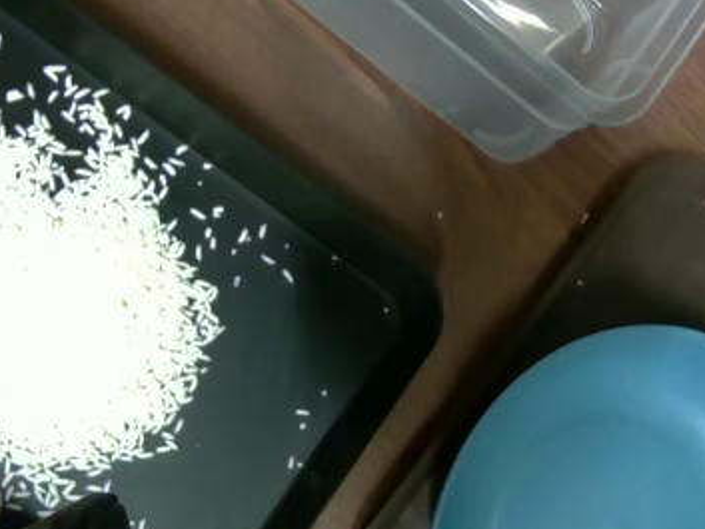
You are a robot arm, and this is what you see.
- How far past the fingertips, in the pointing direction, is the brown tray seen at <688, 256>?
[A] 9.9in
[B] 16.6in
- [A]
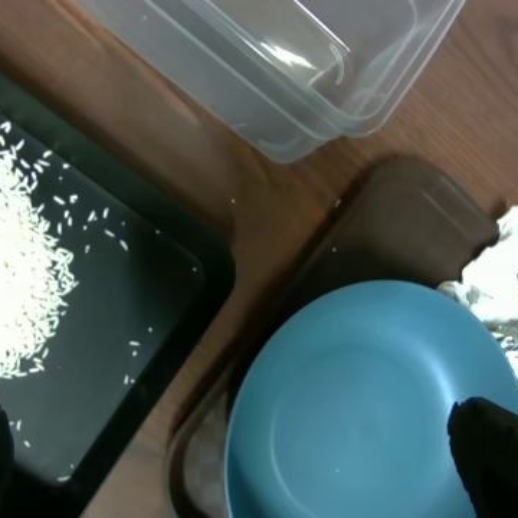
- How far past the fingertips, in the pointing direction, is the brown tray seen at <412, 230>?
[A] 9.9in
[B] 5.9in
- [A]
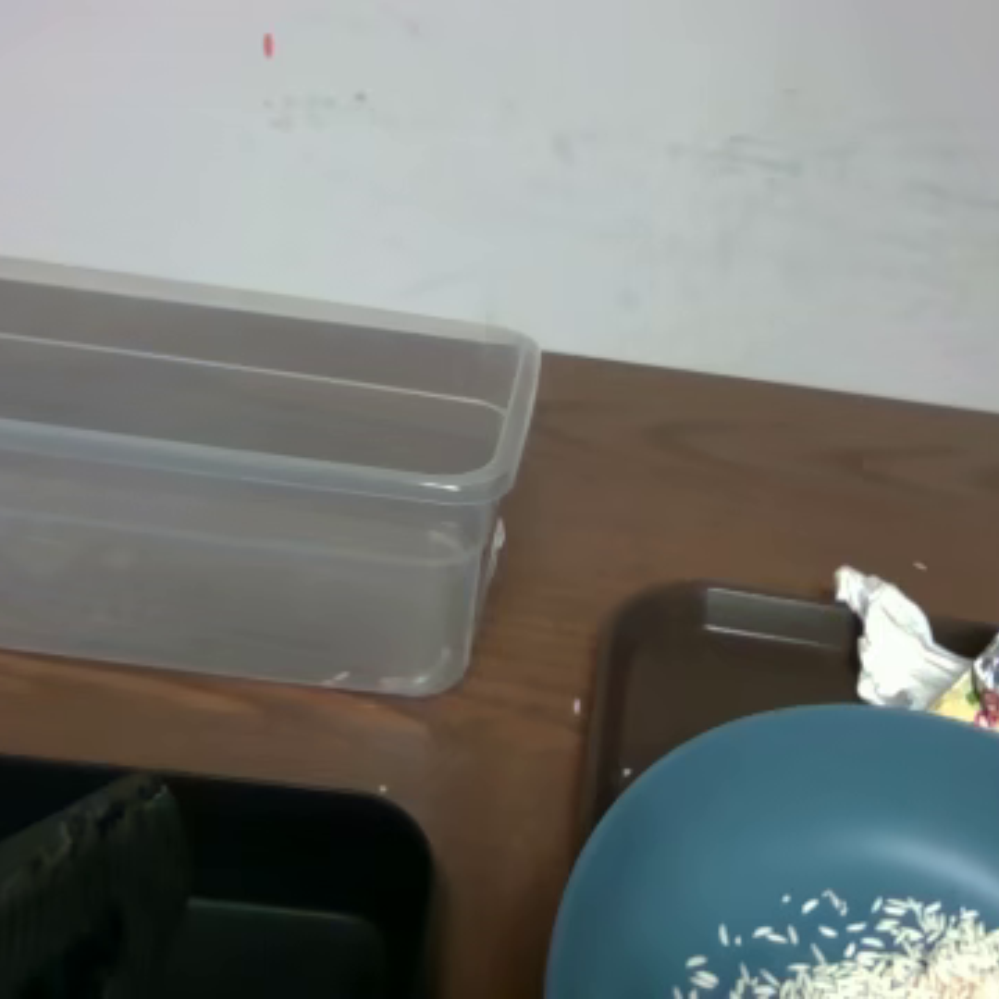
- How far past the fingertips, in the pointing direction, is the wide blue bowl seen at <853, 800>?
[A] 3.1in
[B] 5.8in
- [B]
